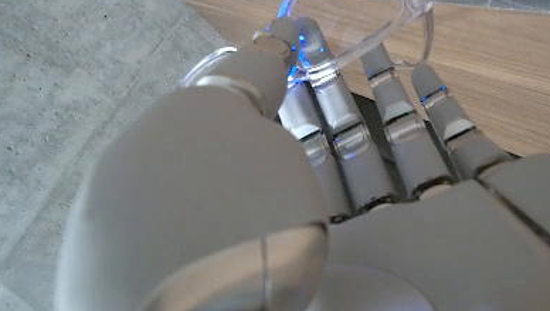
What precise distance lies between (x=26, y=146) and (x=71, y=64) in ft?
0.633

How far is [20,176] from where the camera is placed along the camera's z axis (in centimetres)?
83.7

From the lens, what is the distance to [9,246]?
2.882 ft

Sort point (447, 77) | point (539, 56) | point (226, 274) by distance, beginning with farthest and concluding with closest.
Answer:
1. point (447, 77)
2. point (539, 56)
3. point (226, 274)

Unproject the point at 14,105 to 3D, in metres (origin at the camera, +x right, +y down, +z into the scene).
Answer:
(-0.534, -0.101, 0.787)

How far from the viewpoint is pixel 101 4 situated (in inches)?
31.10

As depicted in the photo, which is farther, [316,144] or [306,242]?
[316,144]

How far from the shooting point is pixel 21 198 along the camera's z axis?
854 millimetres

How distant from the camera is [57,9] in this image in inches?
29.92

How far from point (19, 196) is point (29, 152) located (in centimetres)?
9.7

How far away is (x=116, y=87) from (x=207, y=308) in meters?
0.908

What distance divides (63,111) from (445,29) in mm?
845

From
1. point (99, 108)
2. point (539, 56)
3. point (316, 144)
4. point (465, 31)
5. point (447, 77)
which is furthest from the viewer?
point (99, 108)

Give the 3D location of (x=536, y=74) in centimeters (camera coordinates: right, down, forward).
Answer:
(22.6, -6.4, 23.2)

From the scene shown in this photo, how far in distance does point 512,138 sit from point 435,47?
156 millimetres

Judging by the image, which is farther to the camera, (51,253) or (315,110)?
(51,253)

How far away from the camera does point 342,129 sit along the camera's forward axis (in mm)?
123

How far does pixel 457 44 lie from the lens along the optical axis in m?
0.272

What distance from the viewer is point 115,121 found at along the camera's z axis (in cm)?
88.8

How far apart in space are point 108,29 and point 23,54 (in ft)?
0.527

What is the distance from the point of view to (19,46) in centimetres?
75.4

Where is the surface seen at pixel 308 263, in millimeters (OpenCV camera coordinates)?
(6, 16, 53)

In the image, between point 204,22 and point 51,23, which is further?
point 204,22
